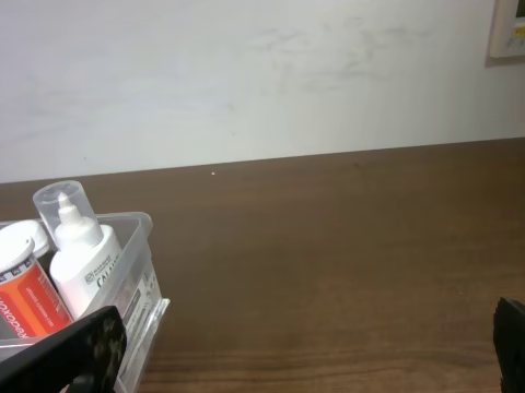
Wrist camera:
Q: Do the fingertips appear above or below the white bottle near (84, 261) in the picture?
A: Below
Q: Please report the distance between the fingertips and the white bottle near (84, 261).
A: About 20.9 centimeters
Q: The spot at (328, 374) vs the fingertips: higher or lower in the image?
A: Lower
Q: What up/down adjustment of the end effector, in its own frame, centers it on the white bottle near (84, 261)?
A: 7.2 centimeters down
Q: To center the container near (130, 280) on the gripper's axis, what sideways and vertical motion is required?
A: 11.9 centimeters left; 9.1 centimeters down
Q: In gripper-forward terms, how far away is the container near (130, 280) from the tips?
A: About 13.4 centimeters
